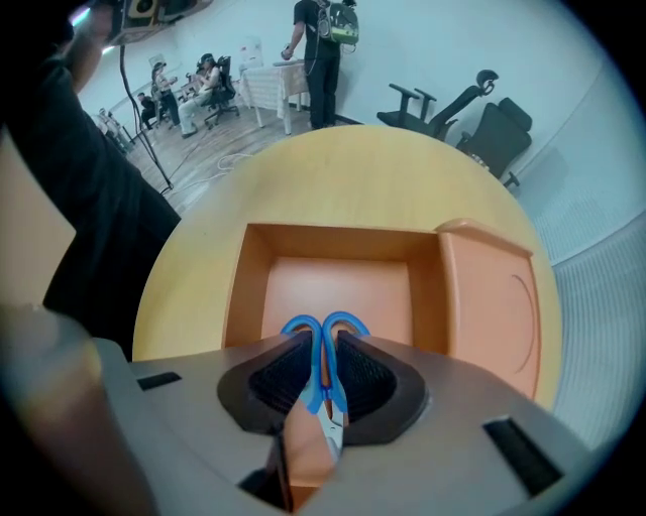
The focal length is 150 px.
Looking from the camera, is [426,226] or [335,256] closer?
[335,256]

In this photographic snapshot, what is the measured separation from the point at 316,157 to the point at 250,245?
18.3cm

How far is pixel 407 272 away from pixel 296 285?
0.106m

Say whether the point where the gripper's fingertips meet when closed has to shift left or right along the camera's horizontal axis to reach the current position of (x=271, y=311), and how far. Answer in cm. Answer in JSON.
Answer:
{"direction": "left", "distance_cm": 3.9}

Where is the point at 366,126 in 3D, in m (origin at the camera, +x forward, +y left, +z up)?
(0.265, -0.094, 0.285)

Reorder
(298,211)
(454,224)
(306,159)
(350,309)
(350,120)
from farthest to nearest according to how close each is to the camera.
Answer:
1. (350,120)
2. (306,159)
3. (298,211)
4. (350,309)
5. (454,224)

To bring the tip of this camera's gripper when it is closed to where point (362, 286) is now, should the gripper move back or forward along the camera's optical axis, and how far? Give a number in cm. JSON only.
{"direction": "forward", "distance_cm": 2.8}

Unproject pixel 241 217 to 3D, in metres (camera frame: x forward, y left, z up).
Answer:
(0.162, 0.095, 0.047)

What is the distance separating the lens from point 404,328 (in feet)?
0.392

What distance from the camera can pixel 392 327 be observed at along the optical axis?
0.121m

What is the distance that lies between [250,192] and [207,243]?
0.268ft

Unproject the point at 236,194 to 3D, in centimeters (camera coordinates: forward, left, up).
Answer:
(17.4, 11.2, 8.2)

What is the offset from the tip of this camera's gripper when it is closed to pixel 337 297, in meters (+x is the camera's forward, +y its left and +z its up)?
(0.024, -0.019, 0.017)

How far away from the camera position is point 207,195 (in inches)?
6.76

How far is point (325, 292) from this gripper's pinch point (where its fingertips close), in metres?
0.035

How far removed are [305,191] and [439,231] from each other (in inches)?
5.97

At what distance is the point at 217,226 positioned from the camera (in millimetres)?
156

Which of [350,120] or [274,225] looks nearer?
[274,225]

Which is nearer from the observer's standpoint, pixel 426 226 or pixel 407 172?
pixel 426 226

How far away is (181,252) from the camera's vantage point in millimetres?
141

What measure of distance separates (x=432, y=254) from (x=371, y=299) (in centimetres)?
6.3

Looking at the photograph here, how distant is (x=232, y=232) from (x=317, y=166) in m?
0.145

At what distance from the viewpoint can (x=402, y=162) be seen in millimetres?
225

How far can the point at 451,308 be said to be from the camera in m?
0.071

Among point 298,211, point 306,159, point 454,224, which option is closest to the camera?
point 454,224

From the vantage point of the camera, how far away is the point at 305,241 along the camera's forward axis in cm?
11.7

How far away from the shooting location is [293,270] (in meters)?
0.138
